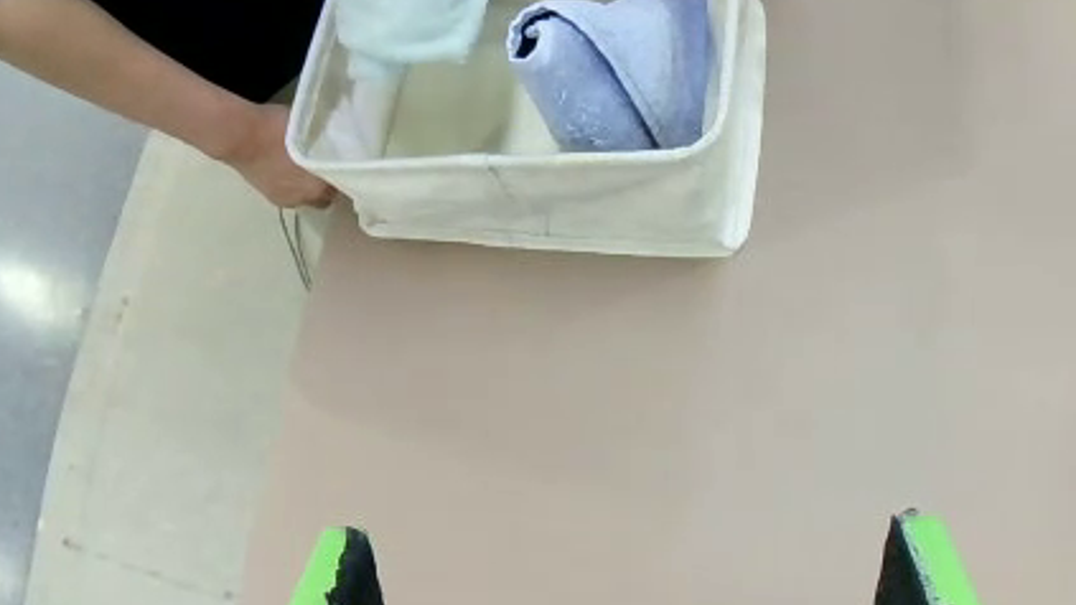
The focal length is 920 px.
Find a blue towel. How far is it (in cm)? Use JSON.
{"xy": [614, 72], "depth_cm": 50.1}
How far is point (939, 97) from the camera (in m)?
0.62
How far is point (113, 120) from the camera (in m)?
1.93
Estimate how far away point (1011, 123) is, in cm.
60.6
